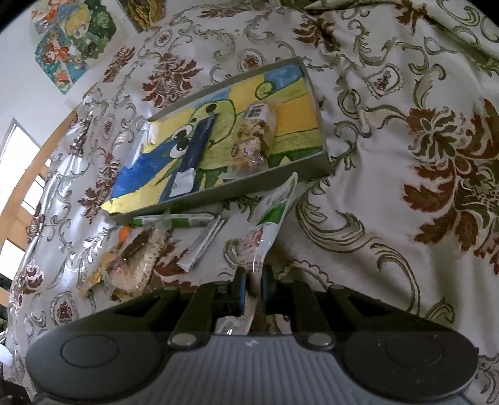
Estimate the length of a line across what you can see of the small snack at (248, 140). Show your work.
Physical size ≈ 4.5 cm
Endpoints: (235, 138), (271, 145)
Size in pixels = √((271 − 235)² + (145 − 138)²) = 37 px
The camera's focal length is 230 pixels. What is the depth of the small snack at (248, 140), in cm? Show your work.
Distance from the camera = focal length × physical size / size in pixels = 230 × 4.5 / 37 = 28.0 cm
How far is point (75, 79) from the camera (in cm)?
75.3
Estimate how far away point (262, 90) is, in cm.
35.8
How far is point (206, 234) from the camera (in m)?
0.26
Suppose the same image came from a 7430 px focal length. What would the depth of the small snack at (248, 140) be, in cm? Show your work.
Distance from the camera = focal length × physical size / size in pixels = 7430 × 4.5 / 37 = 903.6 cm
